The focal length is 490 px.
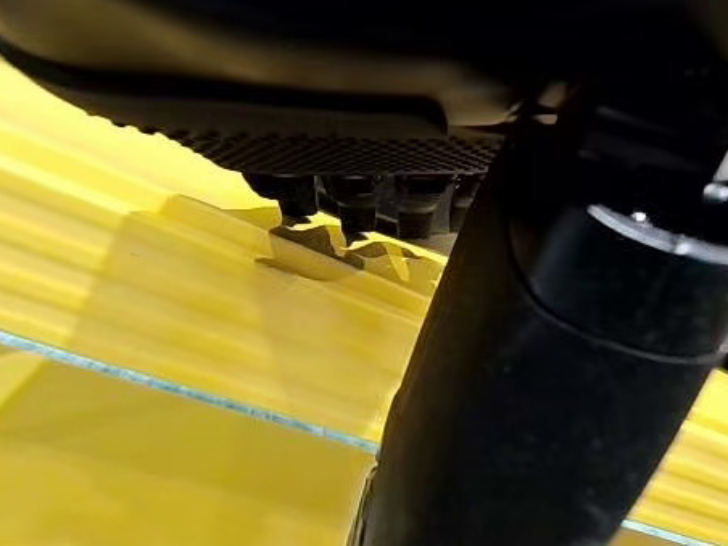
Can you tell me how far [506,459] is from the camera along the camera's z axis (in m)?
0.070

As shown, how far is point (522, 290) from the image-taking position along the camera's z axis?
0.064 m

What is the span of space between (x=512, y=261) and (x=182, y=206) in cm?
8.6

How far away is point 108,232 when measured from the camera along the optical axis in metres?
0.116

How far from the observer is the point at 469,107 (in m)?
0.063

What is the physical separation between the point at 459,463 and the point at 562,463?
0.015 meters

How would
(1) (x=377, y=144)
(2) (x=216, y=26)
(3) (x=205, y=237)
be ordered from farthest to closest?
1. (3) (x=205, y=237)
2. (1) (x=377, y=144)
3. (2) (x=216, y=26)

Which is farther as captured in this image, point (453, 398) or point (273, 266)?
point (273, 266)

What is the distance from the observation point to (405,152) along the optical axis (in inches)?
3.11

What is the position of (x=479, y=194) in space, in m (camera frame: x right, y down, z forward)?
(0.017, -0.012, 0.071)

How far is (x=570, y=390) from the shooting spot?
0.210 ft

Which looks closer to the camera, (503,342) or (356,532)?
(503,342)

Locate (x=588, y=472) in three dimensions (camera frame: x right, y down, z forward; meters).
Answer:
(0.031, 0.028, 0.066)

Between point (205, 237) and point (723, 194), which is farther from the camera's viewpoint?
point (205, 237)

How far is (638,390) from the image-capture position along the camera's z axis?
2.45 inches

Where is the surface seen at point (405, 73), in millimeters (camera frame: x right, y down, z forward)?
(5, -24, 58)

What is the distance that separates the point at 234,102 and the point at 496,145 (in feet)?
0.128

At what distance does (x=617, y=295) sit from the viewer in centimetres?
5.9

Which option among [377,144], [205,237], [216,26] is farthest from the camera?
[205,237]

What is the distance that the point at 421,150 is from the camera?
7.8 cm

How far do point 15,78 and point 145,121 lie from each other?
11.4 cm
